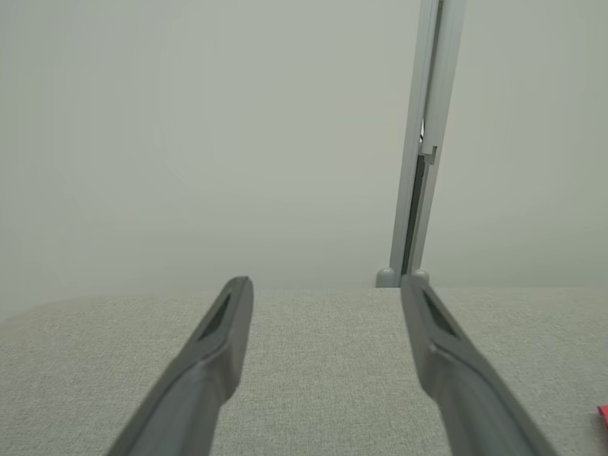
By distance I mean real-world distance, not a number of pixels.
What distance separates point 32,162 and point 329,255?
56.9cm

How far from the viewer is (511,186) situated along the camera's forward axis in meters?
0.730

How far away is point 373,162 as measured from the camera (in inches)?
28.44

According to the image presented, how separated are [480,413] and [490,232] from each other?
0.794 metres

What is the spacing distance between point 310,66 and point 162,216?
0.390 meters

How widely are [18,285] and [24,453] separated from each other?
0.667 meters

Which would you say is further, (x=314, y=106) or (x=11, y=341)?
(x=314, y=106)

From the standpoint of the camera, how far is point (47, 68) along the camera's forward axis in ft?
2.141

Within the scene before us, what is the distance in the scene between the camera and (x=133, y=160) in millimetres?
709

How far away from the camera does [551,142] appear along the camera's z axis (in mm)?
697

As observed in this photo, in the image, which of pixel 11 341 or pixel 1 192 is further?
pixel 1 192

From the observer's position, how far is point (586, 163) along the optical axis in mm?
711

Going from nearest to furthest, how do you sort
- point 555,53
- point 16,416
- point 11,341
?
1. point 16,416
2. point 11,341
3. point 555,53

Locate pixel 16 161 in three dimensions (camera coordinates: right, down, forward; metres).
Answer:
(-0.508, -0.117, 0.702)

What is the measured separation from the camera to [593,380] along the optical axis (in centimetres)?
29.3

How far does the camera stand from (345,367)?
319mm

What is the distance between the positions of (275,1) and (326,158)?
264 mm

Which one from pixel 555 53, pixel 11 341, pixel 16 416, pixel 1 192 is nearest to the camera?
pixel 16 416

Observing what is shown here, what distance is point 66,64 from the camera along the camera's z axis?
2.138 ft

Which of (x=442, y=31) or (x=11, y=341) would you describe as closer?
(x=11, y=341)

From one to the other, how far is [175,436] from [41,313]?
48.1 cm

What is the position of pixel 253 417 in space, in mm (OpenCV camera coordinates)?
(-37, 141, 270)

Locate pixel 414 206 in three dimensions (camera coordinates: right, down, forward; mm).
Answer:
(232, -45, 771)
